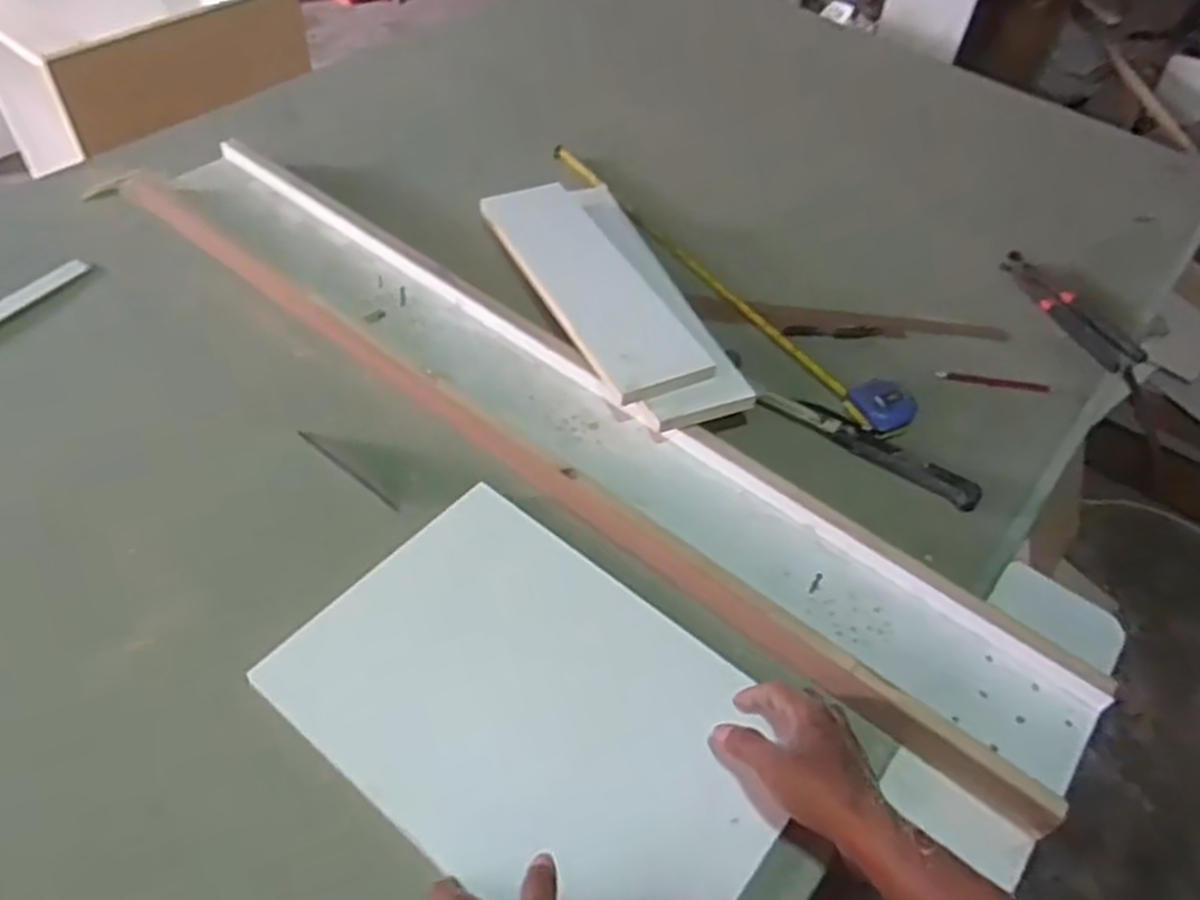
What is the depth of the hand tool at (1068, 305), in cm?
110.5
